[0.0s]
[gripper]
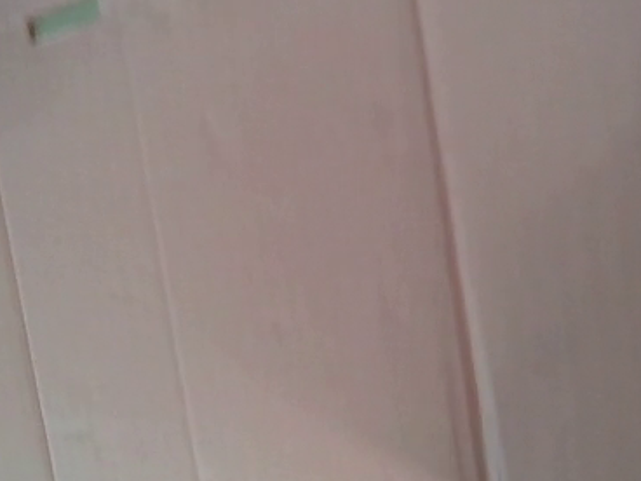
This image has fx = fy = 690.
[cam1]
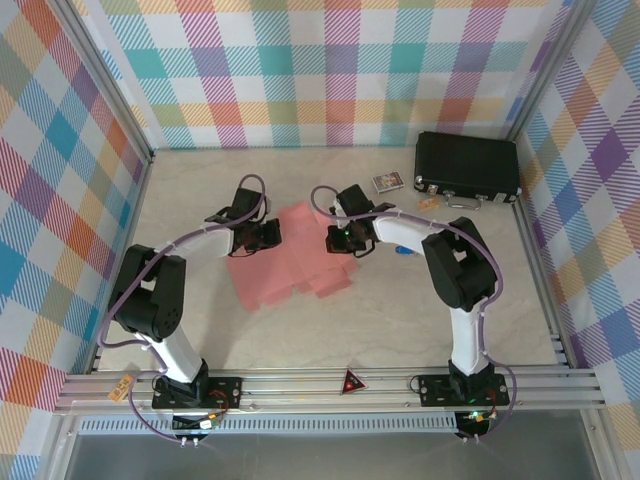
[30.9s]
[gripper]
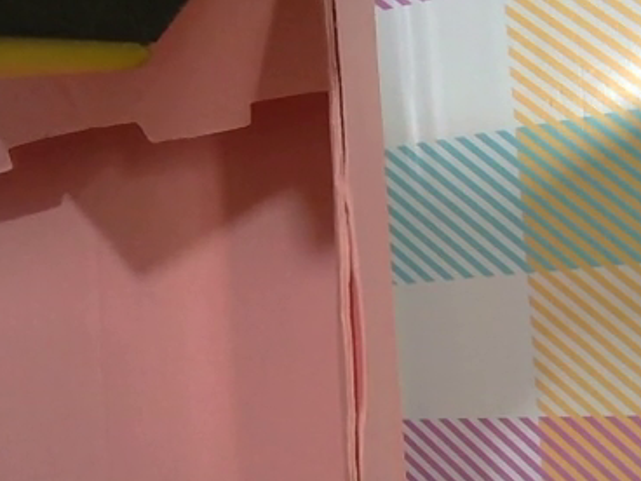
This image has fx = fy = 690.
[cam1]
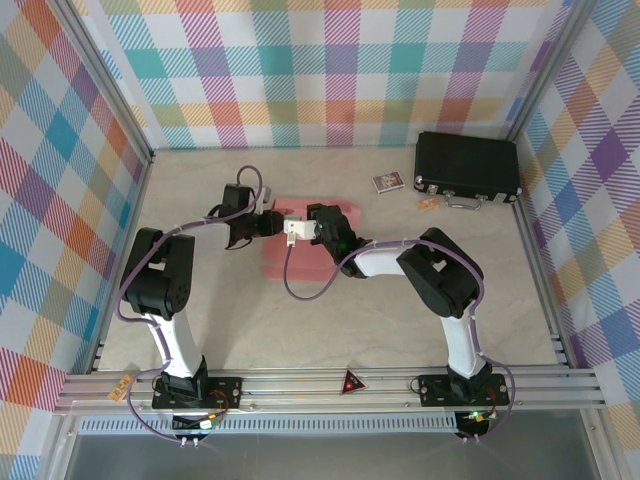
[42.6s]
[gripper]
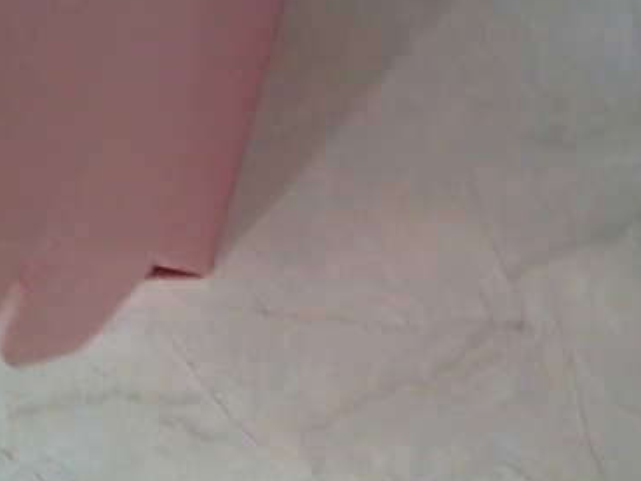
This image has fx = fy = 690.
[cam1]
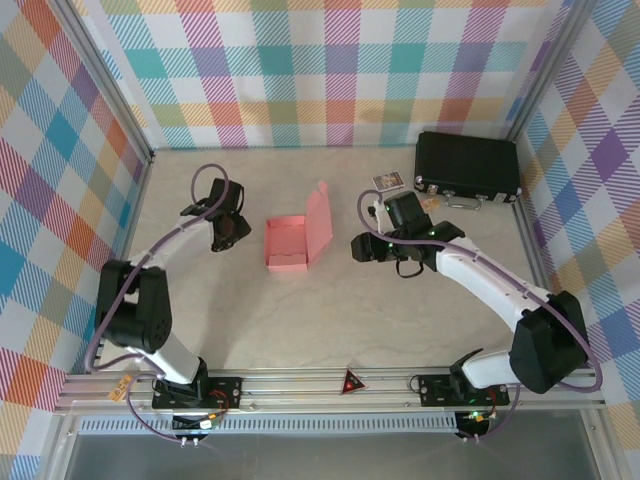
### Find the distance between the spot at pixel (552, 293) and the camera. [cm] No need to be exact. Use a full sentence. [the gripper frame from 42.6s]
Measured from the camera, the spot at pixel (552, 293) is 22 cm away.

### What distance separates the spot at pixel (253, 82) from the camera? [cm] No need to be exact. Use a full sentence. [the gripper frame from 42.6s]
The estimated depth of the spot at pixel (253, 82) from the camera is 27 cm.

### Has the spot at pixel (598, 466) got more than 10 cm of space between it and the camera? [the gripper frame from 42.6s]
Yep

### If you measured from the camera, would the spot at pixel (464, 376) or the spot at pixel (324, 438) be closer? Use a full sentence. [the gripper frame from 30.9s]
Of the two, the spot at pixel (464, 376) and the spot at pixel (324, 438), the one nearest the camera is the spot at pixel (324, 438).

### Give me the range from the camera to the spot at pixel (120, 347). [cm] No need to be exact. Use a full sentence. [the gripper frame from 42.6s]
The camera is separated from the spot at pixel (120, 347) by 29 cm.

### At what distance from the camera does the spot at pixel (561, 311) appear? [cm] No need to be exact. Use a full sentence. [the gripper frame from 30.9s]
Measured from the camera, the spot at pixel (561, 311) is 40 cm away.

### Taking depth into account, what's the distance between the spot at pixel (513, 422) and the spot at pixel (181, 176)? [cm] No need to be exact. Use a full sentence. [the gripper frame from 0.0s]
The 3D distance between the spot at pixel (513, 422) and the spot at pixel (181, 176) comes to 7 cm.

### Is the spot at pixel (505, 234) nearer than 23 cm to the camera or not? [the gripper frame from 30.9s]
Nope

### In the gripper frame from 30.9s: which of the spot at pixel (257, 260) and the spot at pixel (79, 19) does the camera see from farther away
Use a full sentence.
Ranking the spot at pixel (257, 260) and the spot at pixel (79, 19) by depth, the farther comes out as the spot at pixel (257, 260).

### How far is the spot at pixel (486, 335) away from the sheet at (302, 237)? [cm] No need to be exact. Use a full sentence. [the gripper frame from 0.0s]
The segment joining the spot at pixel (486, 335) and the sheet at (302, 237) has a length of 4 cm.

